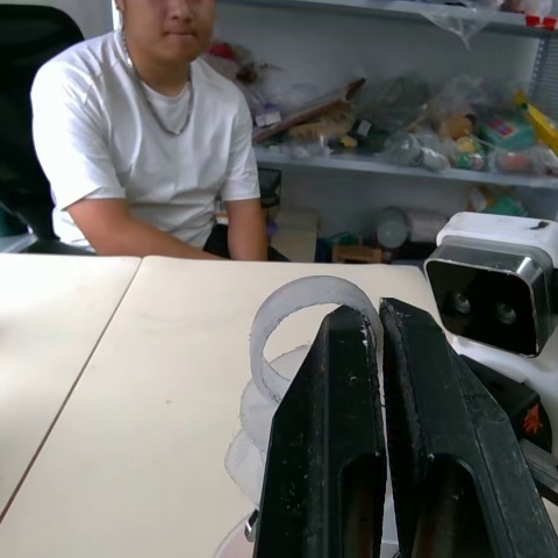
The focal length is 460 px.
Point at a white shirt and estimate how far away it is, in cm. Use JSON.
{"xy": [145, 141], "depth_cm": 85.6}
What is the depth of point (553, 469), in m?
0.154
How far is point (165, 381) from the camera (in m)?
0.399
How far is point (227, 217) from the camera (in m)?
1.024
